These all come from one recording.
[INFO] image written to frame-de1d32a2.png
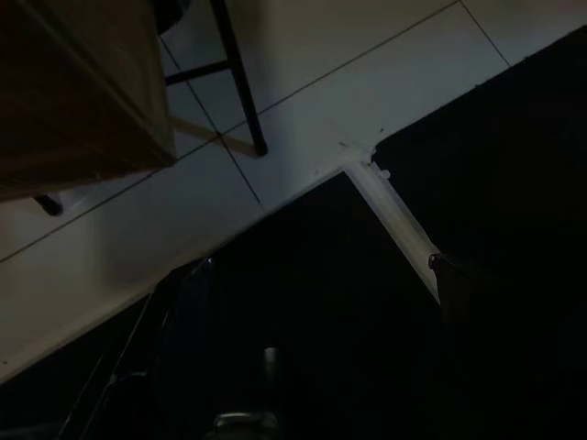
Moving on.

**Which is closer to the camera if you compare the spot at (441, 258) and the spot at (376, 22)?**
the spot at (441, 258)

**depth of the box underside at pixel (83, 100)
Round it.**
18 cm

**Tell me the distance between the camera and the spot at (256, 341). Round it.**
69 cm

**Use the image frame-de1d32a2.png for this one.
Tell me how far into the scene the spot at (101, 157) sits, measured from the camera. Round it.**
25 cm

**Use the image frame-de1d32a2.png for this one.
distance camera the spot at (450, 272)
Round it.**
10 cm

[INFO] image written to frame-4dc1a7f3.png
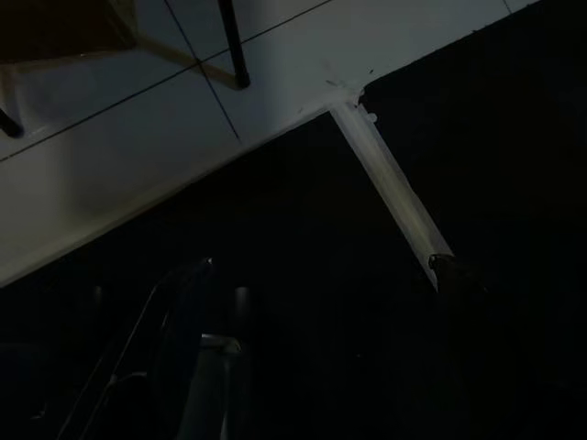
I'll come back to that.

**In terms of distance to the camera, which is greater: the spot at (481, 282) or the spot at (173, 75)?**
the spot at (173, 75)

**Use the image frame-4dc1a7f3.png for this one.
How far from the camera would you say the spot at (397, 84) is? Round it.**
72 cm

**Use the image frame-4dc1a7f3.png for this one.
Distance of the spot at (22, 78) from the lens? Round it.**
69 cm

